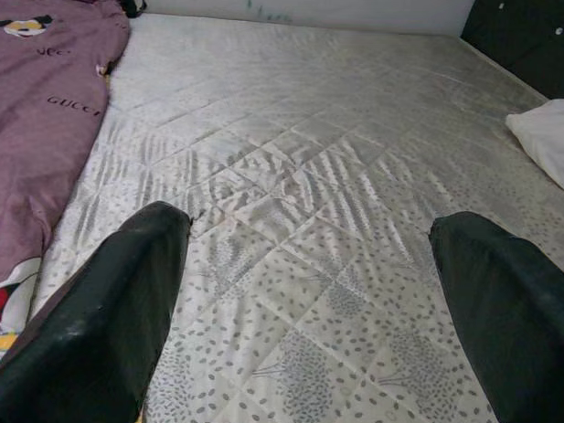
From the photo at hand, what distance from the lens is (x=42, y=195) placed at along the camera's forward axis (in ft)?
1.73

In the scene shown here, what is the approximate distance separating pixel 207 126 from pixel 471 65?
975mm

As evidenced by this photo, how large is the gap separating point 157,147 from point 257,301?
375 mm

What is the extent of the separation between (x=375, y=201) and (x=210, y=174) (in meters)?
0.29

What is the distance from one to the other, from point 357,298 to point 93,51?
846 millimetres

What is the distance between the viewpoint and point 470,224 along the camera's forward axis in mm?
89

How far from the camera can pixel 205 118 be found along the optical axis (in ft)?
2.57

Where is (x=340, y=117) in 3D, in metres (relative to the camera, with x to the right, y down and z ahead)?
(0.136, -0.219, 0.859)

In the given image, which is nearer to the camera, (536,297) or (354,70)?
(536,297)

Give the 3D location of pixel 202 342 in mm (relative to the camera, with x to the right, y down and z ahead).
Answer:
(-92, 151, 430)

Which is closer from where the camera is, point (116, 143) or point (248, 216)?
point (248, 216)

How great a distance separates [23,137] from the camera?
2.036 feet

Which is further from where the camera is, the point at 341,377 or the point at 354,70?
the point at 354,70

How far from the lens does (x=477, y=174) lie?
0.76 meters

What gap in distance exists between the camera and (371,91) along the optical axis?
3.243ft

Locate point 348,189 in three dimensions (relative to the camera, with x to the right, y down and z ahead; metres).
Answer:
(0.120, -0.039, 0.666)

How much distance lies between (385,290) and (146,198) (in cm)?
38.7

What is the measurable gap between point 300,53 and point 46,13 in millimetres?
706

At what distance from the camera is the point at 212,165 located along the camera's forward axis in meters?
0.67

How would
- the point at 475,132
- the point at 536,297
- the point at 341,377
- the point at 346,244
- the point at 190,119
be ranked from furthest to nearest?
the point at 475,132
the point at 190,119
the point at 346,244
the point at 341,377
the point at 536,297

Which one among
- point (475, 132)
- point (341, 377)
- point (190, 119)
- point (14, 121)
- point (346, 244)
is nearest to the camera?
point (341, 377)

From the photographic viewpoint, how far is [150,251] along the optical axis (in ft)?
0.24

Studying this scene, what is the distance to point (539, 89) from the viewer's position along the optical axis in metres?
1.12
